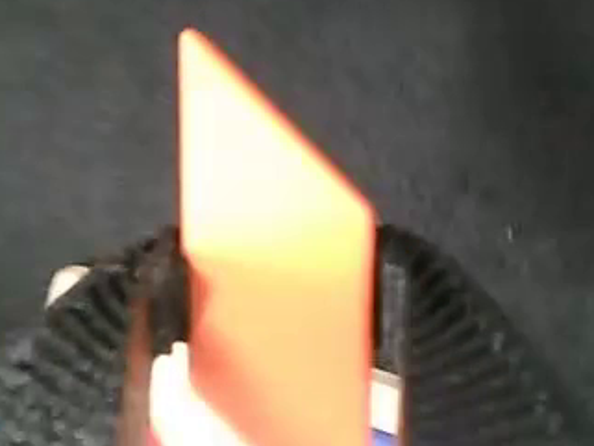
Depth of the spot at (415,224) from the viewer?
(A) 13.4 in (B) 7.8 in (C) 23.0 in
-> B
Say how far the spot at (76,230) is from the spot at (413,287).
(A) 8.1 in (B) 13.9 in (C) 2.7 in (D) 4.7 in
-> D
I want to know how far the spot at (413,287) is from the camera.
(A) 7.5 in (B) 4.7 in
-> B
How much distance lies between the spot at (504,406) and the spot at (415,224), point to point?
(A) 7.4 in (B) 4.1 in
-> B
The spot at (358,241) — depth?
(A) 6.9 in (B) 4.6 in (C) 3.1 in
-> B
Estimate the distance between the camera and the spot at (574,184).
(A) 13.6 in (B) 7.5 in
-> B
